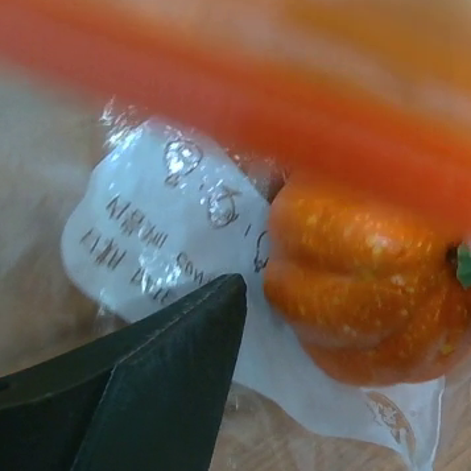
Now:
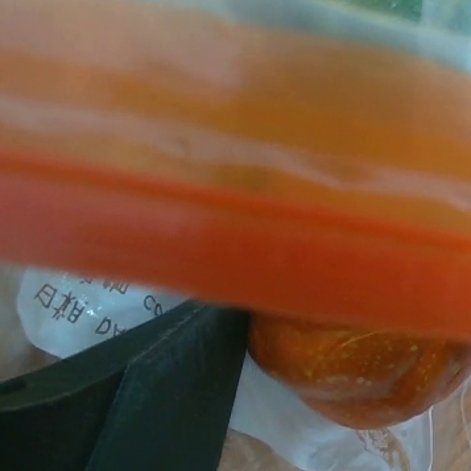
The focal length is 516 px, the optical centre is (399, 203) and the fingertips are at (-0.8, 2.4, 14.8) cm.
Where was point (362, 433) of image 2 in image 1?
[372, 405]
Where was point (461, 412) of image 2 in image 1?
[469, 400]
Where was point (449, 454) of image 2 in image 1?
[455, 439]
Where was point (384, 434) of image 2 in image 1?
[393, 411]
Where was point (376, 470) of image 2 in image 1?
[383, 442]
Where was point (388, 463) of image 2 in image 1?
[395, 438]
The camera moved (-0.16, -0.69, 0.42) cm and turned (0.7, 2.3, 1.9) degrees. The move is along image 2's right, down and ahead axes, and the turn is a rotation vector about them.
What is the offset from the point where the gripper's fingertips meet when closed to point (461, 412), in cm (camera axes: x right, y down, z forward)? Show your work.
Match in image 1: (469, 400)
Lens distortion: small
With the camera's turn undone = (469, 400) rotated by (-0.7, -2.3, -1.9) degrees = (455, 404)
Parallax in y = 404 − 412 = -8 px, too small to triangulate
Depth ≈ 22.9 cm
Right of the camera = (x − centre x) × depth ÷ focal length = (461 − 399) × 22.9 ÷ 516 = 2.8 cm
Down from the camera = (y − centre y) × depth ÷ focal length = (412 − 203) × 22.9 ÷ 516 = 9.3 cm
Offset = (right, down, depth) − fingertips = (2.8, 9.3, 22.9) − (-0.8, 2.4, 14.8) = (3.6, 6.9, 8.1) cm
Between the fingers? no
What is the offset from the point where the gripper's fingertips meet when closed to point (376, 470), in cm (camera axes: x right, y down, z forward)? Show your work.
Match in image 1: (383, 442)
Lens distortion: small, but the point shifts too little to triangulate reliably
Depth ≈ 20.1 cm
Right of the camera = (x − centre x) × depth ÷ focal length = (376 − 399) × 20.1 ÷ 516 = -0.9 cm
Down from the camera = (y − centre y) × depth ÷ focal length = (470 − 203) × 20.1 ÷ 516 = 10.4 cm
Offset = (right, down, depth) − fingertips = (-0.9, 10.4, 20.1) − (-0.8, 2.4, 14.8) = (-0.1, 8.0, 5.3) cm
Between the fingers? no
